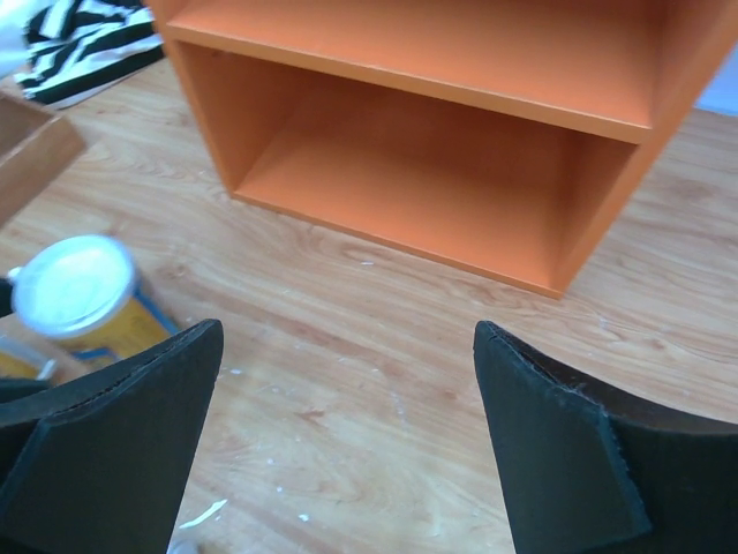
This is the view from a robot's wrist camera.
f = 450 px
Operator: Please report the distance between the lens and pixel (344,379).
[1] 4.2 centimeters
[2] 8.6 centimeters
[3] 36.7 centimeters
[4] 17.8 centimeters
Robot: [3] 36.7 centimeters
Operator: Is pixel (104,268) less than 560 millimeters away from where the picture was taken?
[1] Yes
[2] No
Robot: [1] Yes
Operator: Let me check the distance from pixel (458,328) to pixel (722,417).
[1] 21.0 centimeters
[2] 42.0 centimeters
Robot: [1] 21.0 centimeters
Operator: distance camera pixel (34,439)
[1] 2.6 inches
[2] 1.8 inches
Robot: [1] 2.6 inches
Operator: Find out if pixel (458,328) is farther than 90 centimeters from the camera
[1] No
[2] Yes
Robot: [1] No
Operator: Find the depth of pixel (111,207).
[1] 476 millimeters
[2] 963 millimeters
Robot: [1] 476 millimeters
